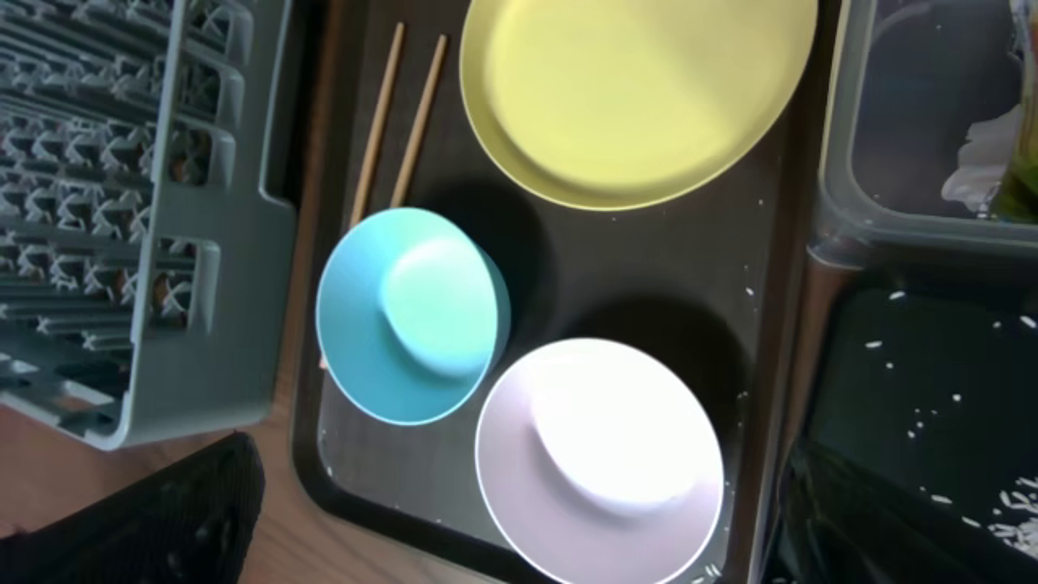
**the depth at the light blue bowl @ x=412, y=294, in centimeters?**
Its depth is about 34.0 cm.

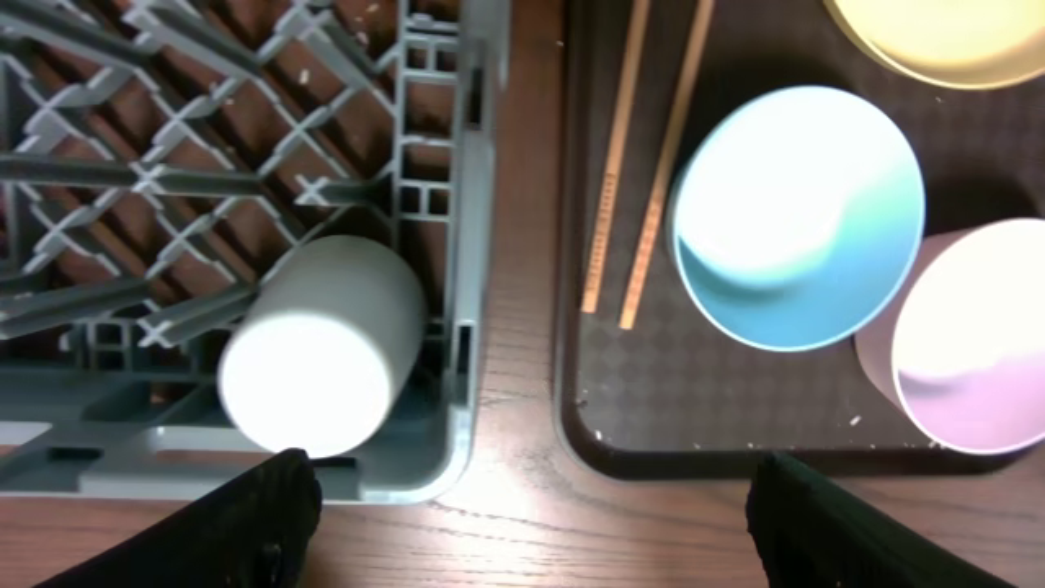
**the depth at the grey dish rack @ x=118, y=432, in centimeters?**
Its depth is about 21.1 cm.

